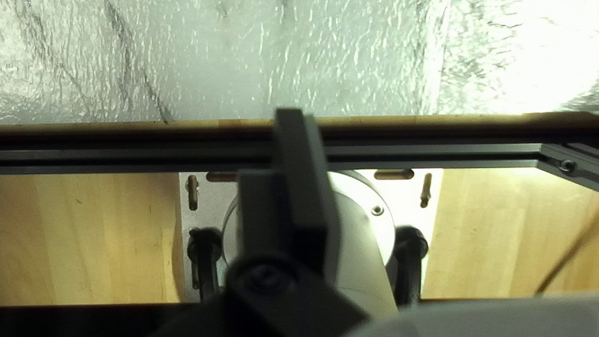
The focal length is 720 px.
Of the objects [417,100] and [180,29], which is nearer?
[180,29]

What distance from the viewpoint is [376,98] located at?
0.496m

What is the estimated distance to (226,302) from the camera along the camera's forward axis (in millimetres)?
109

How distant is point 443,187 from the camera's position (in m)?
0.544

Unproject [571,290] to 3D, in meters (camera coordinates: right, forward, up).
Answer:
(0.211, 0.612, -0.095)

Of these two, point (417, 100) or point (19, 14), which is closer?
point (19, 14)

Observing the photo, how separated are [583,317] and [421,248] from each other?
479 millimetres

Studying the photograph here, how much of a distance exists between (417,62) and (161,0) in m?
0.168

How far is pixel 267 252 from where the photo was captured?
4.50 inches

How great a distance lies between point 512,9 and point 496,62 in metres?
0.036

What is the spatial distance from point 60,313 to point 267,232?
923 mm

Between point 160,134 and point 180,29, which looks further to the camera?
point 160,134

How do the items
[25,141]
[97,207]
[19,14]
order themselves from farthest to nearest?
1. [97,207]
2. [25,141]
3. [19,14]

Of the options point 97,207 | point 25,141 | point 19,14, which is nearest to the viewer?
point 19,14

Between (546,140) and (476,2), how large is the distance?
117mm

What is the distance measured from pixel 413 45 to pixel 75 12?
21.3cm

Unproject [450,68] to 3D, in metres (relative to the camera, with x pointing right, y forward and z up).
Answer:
(0.096, 0.489, 0.064)

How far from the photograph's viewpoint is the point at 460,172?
1.768 ft

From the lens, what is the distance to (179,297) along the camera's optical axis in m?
0.582

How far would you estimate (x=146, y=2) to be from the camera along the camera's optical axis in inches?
17.51

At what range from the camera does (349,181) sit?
1.771 feet

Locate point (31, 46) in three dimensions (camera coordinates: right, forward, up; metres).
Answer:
(-0.169, 0.452, 0.077)

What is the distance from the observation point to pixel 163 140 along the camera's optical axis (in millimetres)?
494
